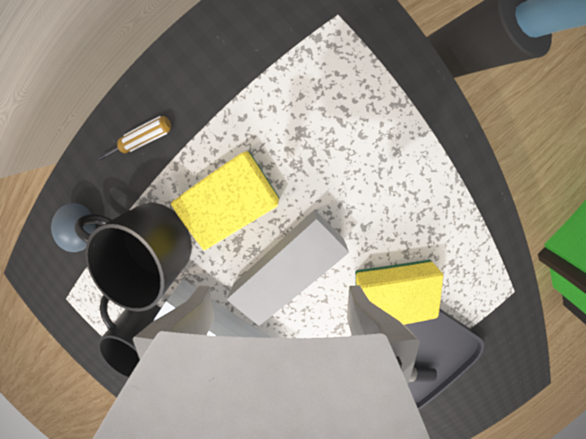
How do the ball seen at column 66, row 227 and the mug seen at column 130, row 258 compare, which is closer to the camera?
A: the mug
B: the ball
B
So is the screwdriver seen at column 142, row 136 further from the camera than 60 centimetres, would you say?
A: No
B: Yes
A
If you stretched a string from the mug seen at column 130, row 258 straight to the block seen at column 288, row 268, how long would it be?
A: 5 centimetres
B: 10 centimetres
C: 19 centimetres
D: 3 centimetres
C
